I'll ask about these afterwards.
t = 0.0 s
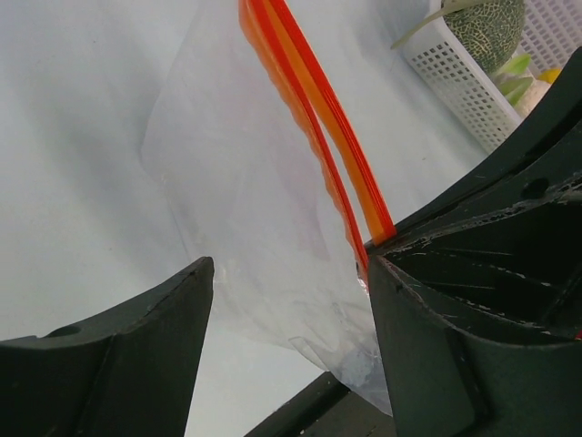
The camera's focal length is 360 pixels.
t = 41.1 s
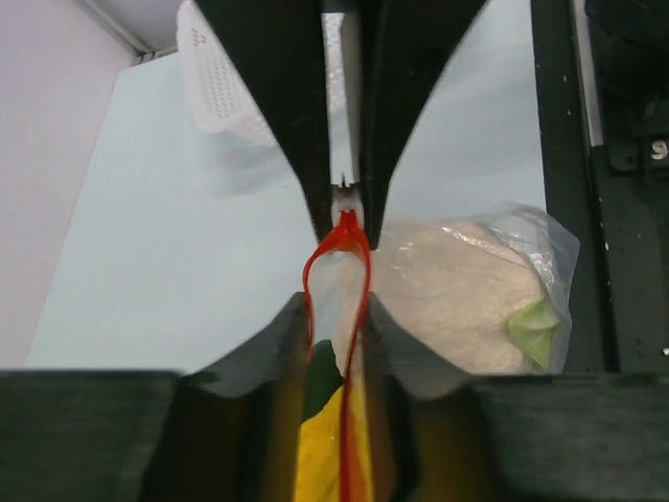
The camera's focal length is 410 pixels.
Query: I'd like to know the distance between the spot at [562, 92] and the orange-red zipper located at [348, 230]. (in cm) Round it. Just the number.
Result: 39
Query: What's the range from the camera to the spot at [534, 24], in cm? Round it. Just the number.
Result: 44
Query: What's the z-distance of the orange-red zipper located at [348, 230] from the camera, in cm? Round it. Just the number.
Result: 13
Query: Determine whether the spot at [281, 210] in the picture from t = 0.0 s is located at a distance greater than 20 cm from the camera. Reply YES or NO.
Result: YES.
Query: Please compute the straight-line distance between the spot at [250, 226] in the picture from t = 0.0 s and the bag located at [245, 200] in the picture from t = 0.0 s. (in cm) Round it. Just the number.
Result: 3
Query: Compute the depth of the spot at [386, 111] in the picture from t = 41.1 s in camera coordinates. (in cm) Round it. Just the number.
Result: 9
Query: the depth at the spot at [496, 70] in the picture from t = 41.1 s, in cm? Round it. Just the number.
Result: 44
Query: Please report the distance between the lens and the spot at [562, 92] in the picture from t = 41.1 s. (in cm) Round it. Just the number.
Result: 41
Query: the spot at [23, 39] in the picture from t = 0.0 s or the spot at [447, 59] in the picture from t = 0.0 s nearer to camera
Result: spot at [23, 39] in the picture from t = 0.0 s
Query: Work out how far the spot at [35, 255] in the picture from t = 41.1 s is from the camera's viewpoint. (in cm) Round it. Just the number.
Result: 61
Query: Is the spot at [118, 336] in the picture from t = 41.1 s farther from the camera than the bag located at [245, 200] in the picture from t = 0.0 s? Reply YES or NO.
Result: YES.
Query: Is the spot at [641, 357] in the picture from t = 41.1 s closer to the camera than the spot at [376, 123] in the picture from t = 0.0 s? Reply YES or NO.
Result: YES.
